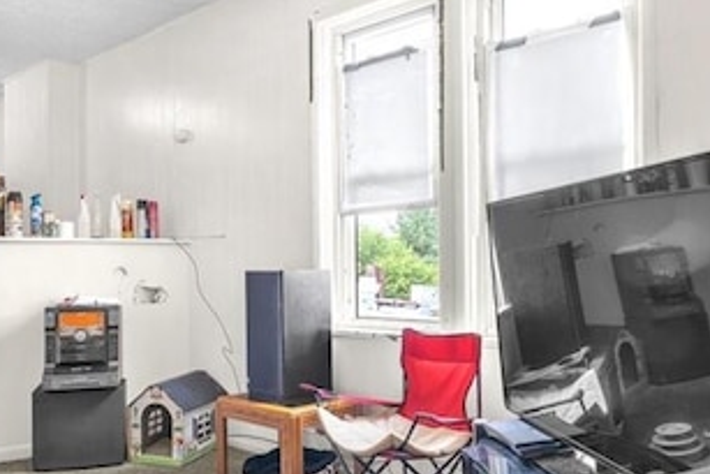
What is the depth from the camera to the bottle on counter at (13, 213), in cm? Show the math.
Edges: (14, 190), (13, 237)
Actual size parallel to the image plane ≈ 27.1 cm
Apparent size = √((14 − 13)² + (237 − 190)²) = 47 px
Focal length ≈ 720 px
Distance = focal length × actual size ÷ apparent size = 720 × 27.1 ÷ 47 = 415.1 cm
